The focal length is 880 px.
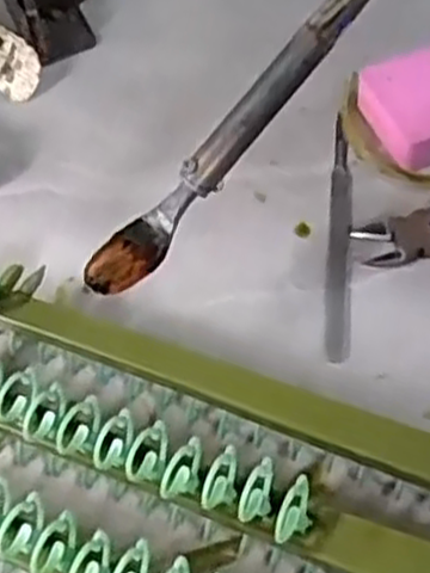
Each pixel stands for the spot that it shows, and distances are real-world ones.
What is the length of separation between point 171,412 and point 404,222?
0.142m

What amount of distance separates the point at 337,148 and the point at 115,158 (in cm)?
12.0

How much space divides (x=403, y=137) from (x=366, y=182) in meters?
0.030

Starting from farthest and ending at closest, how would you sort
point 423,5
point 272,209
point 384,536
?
point 423,5 → point 272,209 → point 384,536

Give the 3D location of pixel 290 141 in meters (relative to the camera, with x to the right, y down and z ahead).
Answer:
(0.041, -0.078, 0.462)

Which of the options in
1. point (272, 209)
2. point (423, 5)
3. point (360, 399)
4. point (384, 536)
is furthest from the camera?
point (423, 5)

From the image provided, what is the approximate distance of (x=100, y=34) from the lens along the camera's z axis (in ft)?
1.735

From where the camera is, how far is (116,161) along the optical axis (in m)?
0.471

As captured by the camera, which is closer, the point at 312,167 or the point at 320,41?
the point at 320,41

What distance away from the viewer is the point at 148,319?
0.418 metres

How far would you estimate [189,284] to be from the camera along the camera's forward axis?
424 millimetres

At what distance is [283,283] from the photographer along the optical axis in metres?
0.419

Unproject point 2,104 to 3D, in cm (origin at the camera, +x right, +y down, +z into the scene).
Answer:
(-12.1, -10.4, 49.5)

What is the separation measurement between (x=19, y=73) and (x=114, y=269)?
0.198 metres

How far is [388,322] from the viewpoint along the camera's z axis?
1.332 ft

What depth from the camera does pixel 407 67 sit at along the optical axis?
0.452 metres

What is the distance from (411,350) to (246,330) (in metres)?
0.076

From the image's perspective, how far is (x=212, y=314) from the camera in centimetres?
41.6

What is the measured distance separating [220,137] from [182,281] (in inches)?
3.99

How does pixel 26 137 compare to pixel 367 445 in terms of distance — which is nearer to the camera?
pixel 367 445

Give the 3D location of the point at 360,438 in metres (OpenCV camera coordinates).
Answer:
(0.055, 0.057, 0.335)

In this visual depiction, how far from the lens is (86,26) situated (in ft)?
1.731
